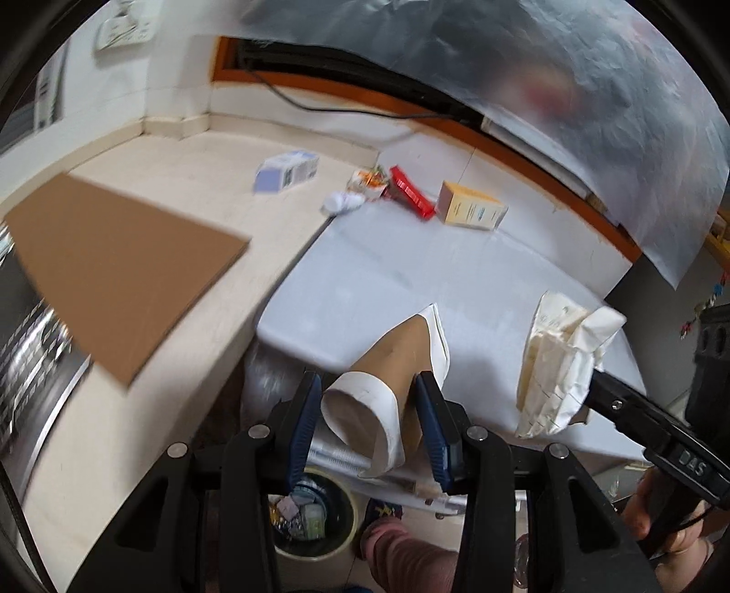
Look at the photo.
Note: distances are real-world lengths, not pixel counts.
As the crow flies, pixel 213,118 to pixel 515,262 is 26.4 inches.
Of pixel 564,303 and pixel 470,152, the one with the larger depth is pixel 470,152.
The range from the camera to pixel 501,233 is 18.4 inches.
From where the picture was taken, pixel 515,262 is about 16.0 inches away.
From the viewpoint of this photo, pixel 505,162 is 15.4 inches away.
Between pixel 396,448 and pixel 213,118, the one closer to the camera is pixel 396,448.
